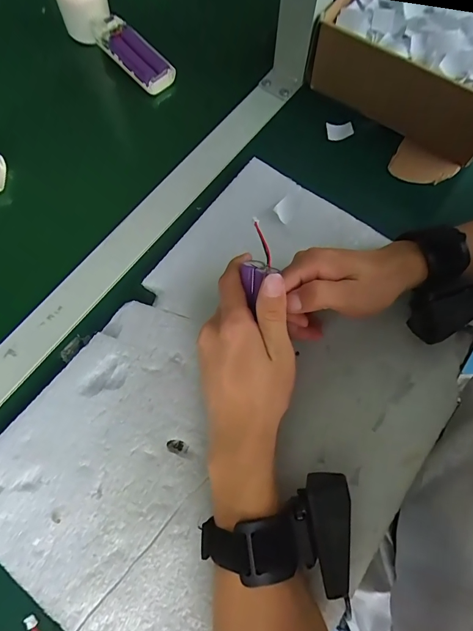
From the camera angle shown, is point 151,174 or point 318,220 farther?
point 151,174

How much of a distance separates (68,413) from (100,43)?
0.412m

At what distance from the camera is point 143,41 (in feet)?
1.365

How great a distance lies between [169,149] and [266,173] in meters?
0.358

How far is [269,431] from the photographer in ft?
0.800

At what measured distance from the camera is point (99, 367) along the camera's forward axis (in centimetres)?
30.8

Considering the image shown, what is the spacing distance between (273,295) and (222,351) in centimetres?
5.1

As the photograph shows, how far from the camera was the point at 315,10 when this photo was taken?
346 millimetres

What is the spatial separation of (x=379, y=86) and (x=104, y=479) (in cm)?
42.1

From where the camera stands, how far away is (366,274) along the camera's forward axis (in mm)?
261

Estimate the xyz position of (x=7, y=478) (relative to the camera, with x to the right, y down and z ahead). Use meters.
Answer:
(-0.175, 0.125, 0.277)

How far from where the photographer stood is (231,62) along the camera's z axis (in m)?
0.473

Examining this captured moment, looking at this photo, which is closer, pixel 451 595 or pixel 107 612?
pixel 451 595

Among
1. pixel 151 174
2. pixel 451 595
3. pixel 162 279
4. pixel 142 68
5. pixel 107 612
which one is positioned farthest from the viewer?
pixel 151 174

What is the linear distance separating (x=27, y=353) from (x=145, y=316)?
0.111 m

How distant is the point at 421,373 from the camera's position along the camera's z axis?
30.8 centimetres

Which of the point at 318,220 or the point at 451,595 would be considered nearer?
the point at 451,595

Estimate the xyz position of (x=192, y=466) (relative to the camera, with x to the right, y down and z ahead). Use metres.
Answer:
(-0.034, 0.119, 0.286)

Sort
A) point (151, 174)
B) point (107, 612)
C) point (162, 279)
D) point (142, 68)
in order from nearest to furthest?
point (107, 612)
point (162, 279)
point (142, 68)
point (151, 174)

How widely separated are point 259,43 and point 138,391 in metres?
0.397

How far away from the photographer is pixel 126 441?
0.290 meters

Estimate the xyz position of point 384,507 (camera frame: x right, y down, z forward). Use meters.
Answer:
(0.113, 0.146, 0.277)

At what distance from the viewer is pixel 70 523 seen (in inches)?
10.63
